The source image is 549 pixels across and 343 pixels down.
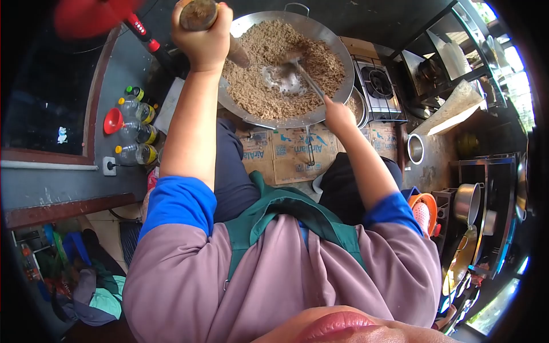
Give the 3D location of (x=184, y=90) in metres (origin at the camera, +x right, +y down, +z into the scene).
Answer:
(-0.129, -0.119, 0.222)

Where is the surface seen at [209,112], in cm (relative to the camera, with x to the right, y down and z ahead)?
(-9.5, -9.0, 25.5)

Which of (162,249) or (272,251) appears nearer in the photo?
(162,249)

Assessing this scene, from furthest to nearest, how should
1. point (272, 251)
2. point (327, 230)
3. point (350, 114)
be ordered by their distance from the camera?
1. point (350, 114)
2. point (327, 230)
3. point (272, 251)

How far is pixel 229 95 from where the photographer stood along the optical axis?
2.081ft

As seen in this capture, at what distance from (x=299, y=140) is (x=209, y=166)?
0.652 m

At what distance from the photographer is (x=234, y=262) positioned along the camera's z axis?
182 mm

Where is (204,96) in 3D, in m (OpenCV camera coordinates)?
(-0.095, -0.107, 0.229)

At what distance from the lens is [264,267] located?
0.539 feet

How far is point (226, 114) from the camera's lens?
0.844 m

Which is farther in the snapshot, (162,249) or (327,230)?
(327,230)

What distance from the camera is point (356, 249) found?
0.214m

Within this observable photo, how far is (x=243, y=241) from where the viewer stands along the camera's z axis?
0.702 feet

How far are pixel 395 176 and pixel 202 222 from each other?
514 mm

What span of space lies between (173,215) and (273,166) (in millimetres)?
698

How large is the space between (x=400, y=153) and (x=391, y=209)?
0.882 metres

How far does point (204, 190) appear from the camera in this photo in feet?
0.889

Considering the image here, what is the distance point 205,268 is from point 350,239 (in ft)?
0.684

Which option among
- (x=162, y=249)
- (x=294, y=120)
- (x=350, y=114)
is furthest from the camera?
(x=294, y=120)

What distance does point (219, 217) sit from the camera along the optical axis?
13.89 inches

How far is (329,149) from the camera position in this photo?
900 millimetres

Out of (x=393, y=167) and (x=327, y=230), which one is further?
(x=393, y=167)

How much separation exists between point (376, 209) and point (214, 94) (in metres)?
0.375
